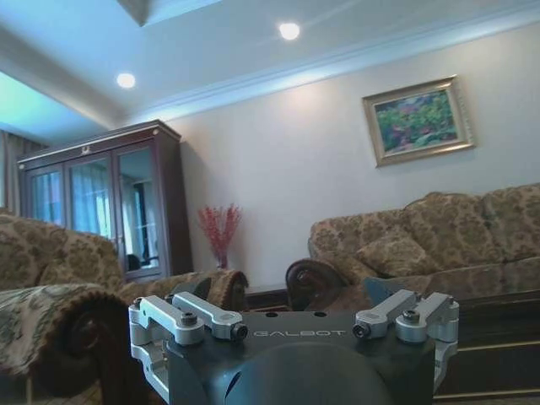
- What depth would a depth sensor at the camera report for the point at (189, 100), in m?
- About 3.23 m.
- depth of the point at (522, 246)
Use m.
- Roughly 2.10 m from the viewpoint.
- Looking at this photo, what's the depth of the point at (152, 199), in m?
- Roughly 2.75 m from the viewpoint.
